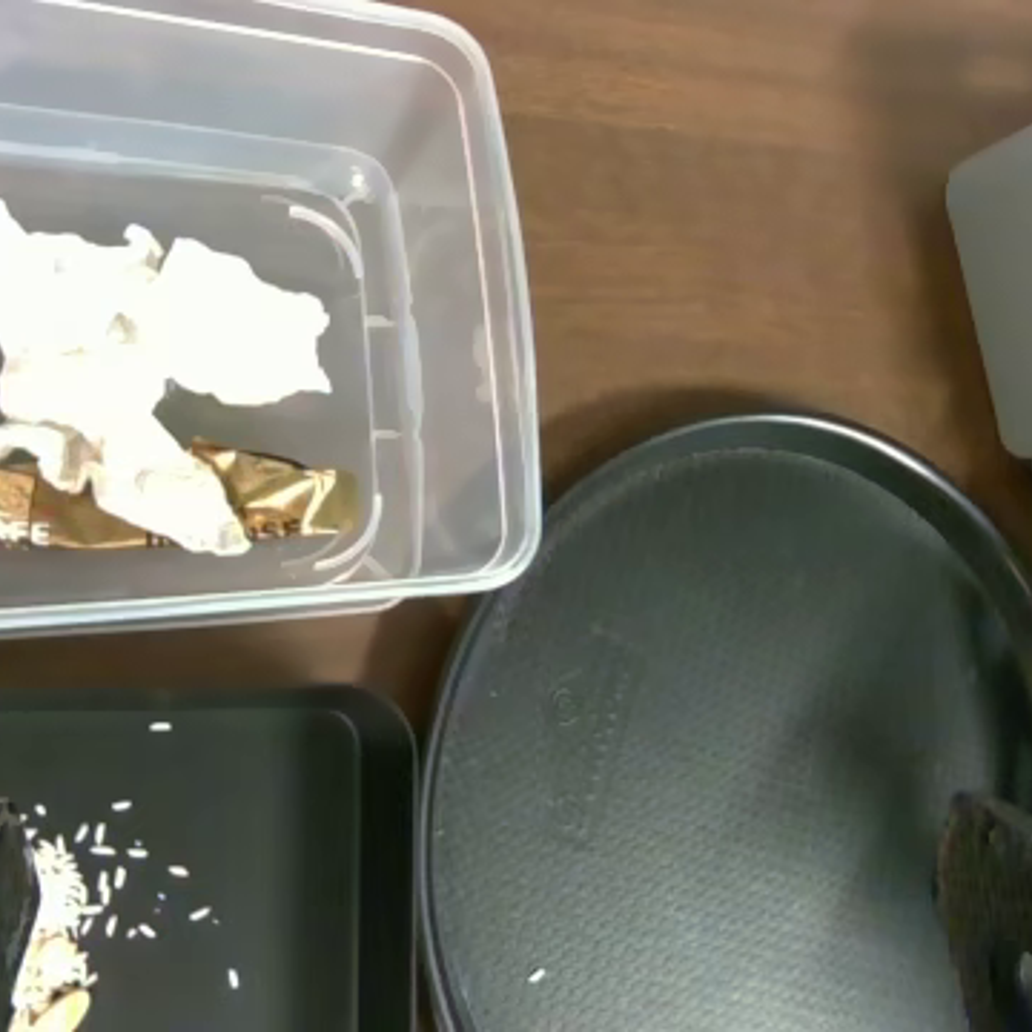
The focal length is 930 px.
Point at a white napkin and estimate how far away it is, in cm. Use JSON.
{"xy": [121, 356], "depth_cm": 31.3}
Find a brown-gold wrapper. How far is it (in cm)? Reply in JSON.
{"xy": [35, 523], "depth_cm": 29.5}
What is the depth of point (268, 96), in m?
0.334
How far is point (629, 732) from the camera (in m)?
0.393
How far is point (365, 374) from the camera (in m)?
0.380
